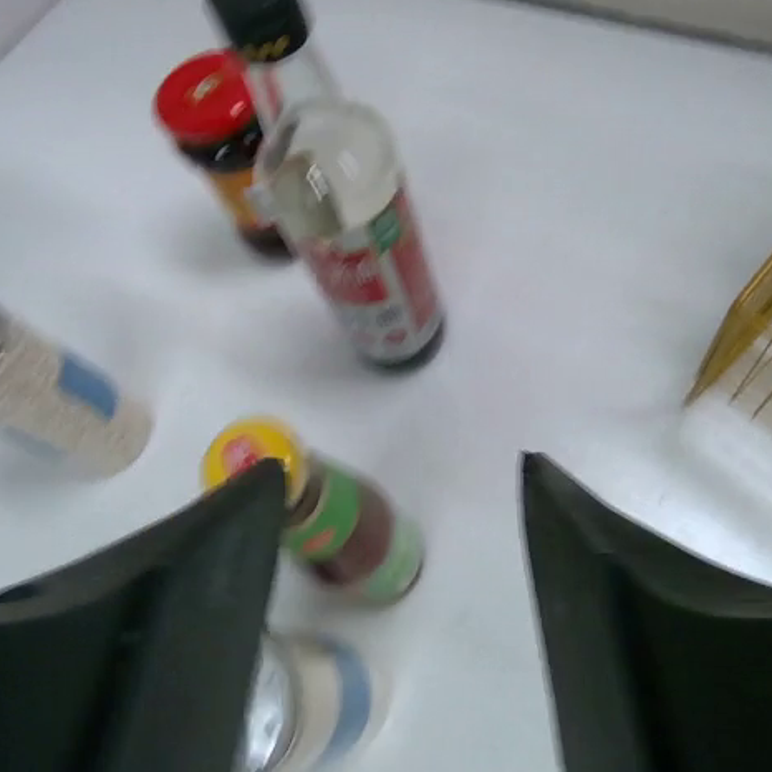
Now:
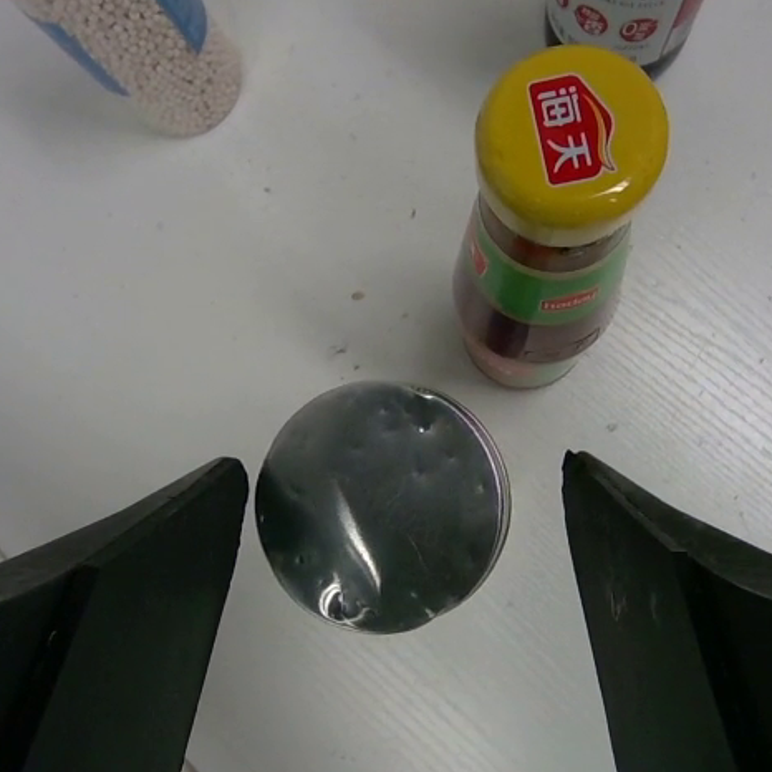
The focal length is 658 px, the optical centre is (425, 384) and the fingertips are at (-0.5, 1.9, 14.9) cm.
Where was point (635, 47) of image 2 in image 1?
[400, 347]
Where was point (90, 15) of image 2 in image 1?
[31, 417]
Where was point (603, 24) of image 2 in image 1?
[372, 339]
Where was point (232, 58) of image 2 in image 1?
[139, 414]
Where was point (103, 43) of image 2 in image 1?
[43, 430]
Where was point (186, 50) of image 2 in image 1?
[102, 419]
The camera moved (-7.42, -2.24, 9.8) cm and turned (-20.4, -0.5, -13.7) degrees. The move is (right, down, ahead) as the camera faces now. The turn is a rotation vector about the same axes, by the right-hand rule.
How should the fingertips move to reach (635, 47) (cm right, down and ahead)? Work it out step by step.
Same point in image 1: (400, 347)
Lens distortion: small
Without the rotation = (400, 347) rotated by (20.4, 0.5, 13.7) degrees = (444, 94)
Disparity in x = 444 - 635 = -191 px
Pixels from centre = 444 - 425 = 19 px
Depth = (focal length * move right - pixels from centre * move ahead) / disparity = (658 * (-7.42) - 19 * 9.8) / (-191) = (-4882.36 - 186.2) / (-191) = -5068.56 / (-191) = 26.5 cm
Right of the camera ~ 8.6 cm
Down from the camera ~ -13.8 cm
Offset = (right, down, depth) - fingertips = (8.6, -13.8, 26.5) - (-0.5, 1.9, 14.9) = (9.1, -15.7, 11.6) cm
Would closing now pinch that exact spot? no
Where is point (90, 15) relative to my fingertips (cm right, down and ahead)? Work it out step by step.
Same point in image 1: (31, 417)
Lens distortion: too large to triangulate
Estimated depth ~ 23.3 cm
Right of the camera ~ -12.1 cm
Down from the camera ~ -13.3 cm
Offset = (right, down, depth) - fingertips = (-12.1, -13.3, 23.3) - (-0.5, 1.9, 14.9) = (-11.6, -15.2, 8.4) cm
Would closing now pinch that exact spot? no
